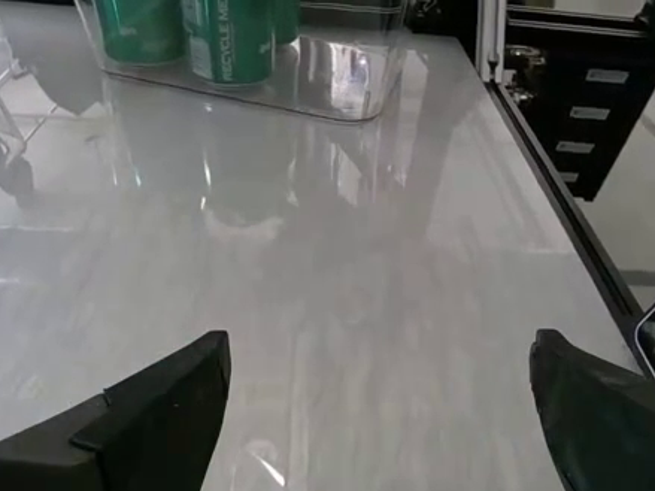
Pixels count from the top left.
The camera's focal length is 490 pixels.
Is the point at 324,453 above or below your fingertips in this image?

below

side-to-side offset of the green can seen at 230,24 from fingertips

8.8 centimeters left

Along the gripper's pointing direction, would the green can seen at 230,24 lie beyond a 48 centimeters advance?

no

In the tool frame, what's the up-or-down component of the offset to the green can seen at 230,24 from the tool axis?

10.5 centimeters up

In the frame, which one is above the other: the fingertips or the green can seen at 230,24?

the green can seen at 230,24

